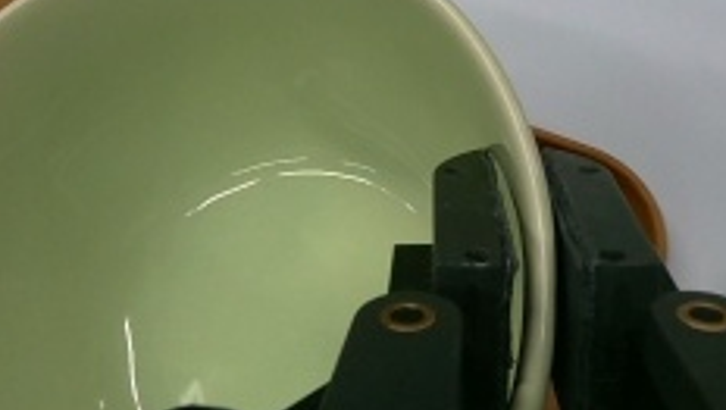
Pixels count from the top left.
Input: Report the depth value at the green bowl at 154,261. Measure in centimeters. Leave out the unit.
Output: 18.2
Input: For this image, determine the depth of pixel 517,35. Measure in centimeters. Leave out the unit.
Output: 24.7
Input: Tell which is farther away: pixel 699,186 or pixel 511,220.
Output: pixel 699,186
